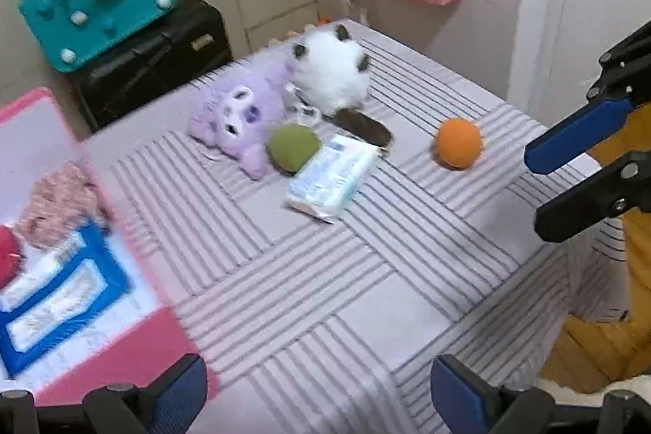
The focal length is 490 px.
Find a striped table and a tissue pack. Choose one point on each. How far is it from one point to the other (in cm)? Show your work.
Striped table: at (361, 304), depth ≈ 33.2 cm
Tissue pack: at (333, 174), depth ≈ 38.0 cm
Difference in the image plane ≈ 9.9 cm
Depth difference = 38.0 - 33.2 = 4.8 cm
Straight-line distance = sqrt(difference in the image plane^2 + depth difference^2) = sqrt(9.9^2 + 4.8^2) = 11.0 cm
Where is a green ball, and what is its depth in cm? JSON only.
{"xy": [293, 146], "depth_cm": 39.4}
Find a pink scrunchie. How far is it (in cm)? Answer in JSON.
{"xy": [62, 200], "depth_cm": 37.4}
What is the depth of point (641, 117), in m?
1.34
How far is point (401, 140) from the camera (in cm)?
42.9
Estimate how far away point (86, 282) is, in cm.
34.1
